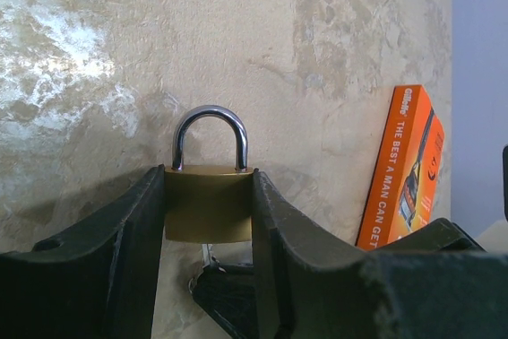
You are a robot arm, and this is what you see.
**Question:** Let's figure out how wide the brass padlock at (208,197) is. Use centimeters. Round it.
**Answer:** 3

